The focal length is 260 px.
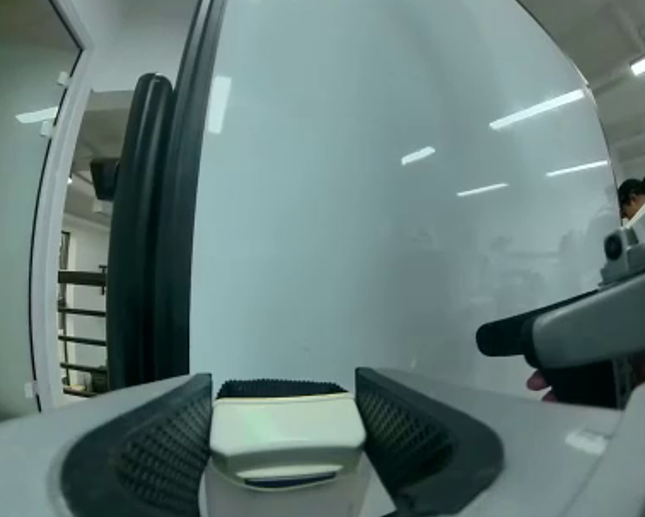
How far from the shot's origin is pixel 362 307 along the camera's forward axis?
0.156 metres

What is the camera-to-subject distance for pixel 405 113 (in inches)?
7.03

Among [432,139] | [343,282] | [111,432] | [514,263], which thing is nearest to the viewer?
[111,432]

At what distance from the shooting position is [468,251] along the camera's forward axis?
0.654 feet

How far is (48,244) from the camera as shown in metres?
0.864

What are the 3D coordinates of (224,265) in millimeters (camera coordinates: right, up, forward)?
(-49, -4, 123)

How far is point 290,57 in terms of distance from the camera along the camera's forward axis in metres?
0.142

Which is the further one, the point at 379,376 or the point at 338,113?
the point at 338,113

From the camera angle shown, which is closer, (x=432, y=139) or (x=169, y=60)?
(x=432, y=139)

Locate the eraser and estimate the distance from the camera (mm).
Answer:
(275, 473), 63 mm

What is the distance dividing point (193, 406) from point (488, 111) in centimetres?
33.0

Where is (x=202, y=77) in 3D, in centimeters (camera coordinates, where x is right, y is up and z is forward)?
(-6.4, 10.4, 11.7)

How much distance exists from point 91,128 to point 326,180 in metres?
3.692

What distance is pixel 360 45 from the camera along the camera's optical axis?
0.548 feet

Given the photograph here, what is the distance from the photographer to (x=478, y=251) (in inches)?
8.06

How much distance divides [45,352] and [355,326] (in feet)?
5.383

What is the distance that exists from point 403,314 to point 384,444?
104mm

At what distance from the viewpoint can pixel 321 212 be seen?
0.479 ft
